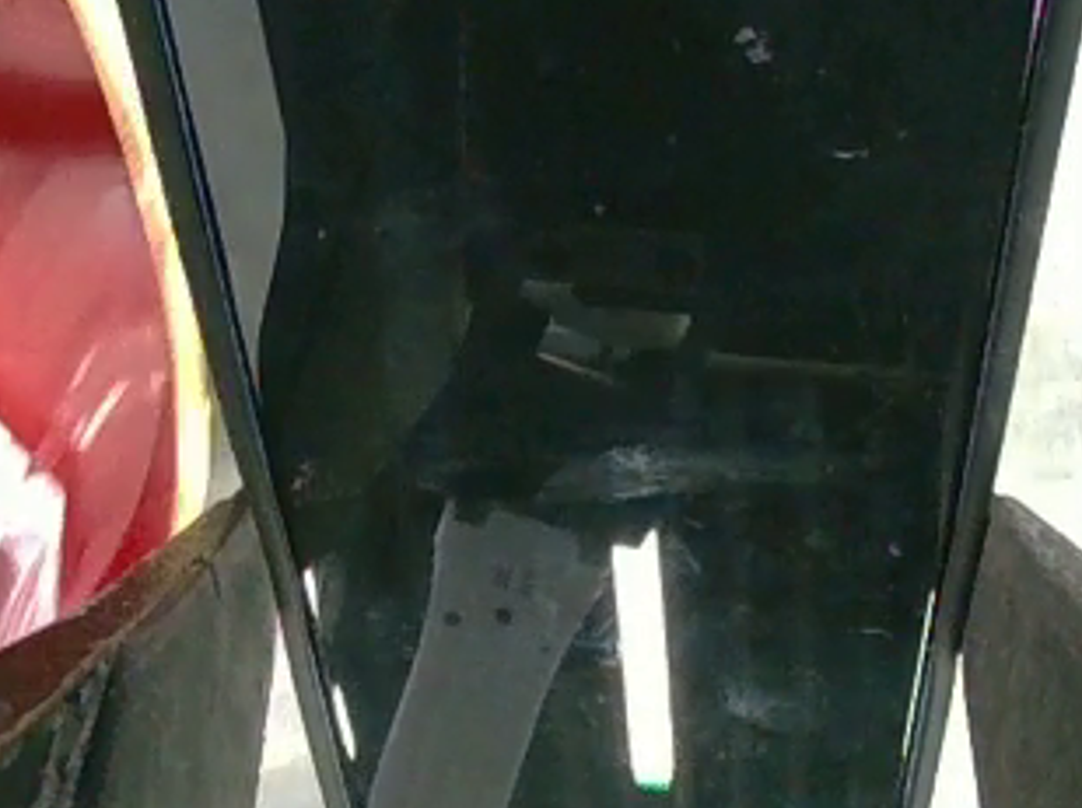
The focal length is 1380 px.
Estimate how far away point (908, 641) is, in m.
0.14
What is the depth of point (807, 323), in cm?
11.8
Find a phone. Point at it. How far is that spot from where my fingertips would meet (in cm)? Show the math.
Where the fingertips would meet: at (632, 529), depth: about 14.9 cm
Phone: at (607, 75), depth: about 10.6 cm
Ahead = object depth - fingertip depth = 10.6 - 14.9 = -4.3 cm
Right of the fingertips: about -0.1 cm
Down from the fingertips: about -4.0 cm
Distance = sqrt(ahead^2 + right^2 + down^2) = sqrt((-4.3)^2 + (-0.1)^2 + (-4.0)^2) = 5.9 cm
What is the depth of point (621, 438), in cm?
12.8
